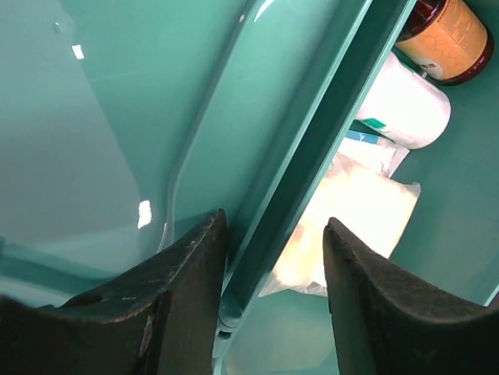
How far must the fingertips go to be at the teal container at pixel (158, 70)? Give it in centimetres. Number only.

6.5

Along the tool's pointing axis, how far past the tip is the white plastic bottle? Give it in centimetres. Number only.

9.8

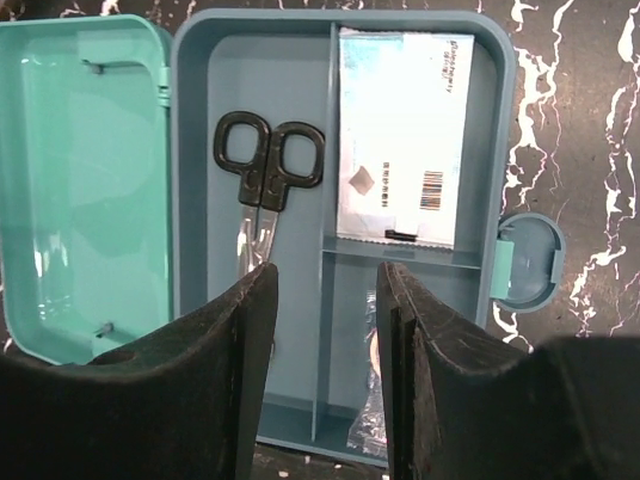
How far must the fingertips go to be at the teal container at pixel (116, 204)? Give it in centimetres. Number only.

20.3

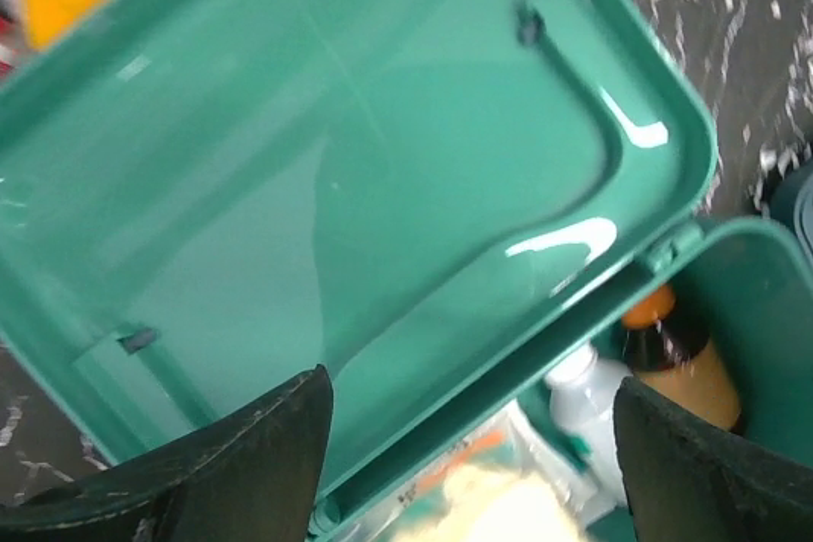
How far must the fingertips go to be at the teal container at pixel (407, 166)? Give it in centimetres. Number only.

8.4

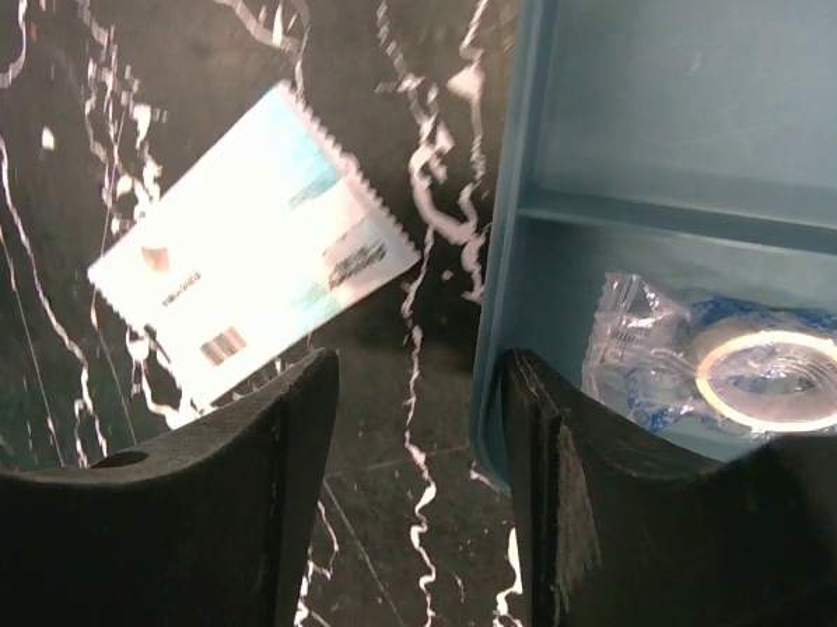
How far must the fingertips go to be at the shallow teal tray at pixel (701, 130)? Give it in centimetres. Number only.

9.0

